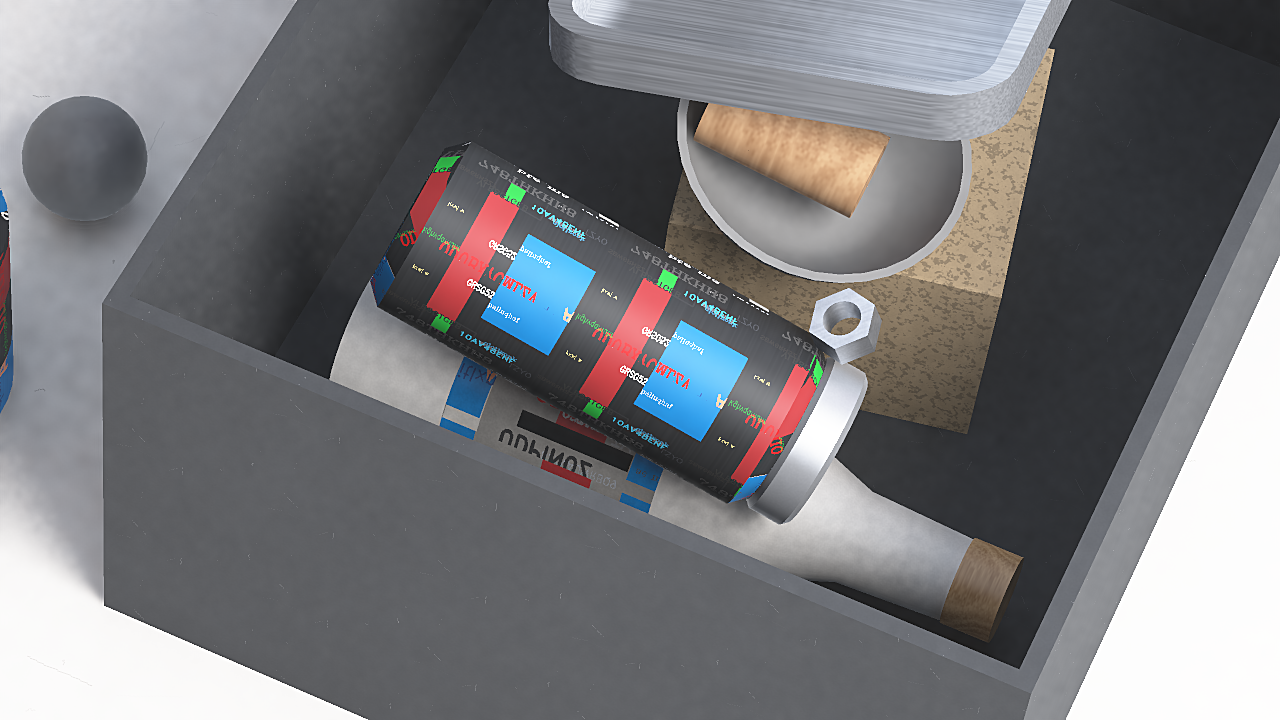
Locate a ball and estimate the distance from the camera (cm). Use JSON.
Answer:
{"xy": [84, 158], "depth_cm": 164.8}

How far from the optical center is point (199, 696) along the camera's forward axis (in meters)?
1.576

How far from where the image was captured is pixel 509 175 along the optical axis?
1.525m

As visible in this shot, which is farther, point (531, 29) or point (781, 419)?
point (531, 29)

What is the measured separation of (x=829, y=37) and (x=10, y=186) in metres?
0.305

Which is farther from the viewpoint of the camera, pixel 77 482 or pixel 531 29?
pixel 531 29

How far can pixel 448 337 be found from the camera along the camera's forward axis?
5.011 ft

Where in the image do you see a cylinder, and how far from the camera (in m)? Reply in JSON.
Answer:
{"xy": [797, 152], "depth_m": 1.560}

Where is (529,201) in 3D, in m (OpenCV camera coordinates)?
(-0.034, -0.049, 1.520)

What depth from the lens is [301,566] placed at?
1521mm

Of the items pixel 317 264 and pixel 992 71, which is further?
pixel 317 264

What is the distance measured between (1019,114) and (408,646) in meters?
0.284

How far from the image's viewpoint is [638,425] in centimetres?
152.4

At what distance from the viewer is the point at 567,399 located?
1527 mm

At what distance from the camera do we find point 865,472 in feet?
5.398

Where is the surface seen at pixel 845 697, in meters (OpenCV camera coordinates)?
(0.061, 0.100, 1.447)

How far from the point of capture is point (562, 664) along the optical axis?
150.0 cm

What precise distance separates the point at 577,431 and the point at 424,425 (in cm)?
14.8

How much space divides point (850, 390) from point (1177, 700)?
0.171 meters
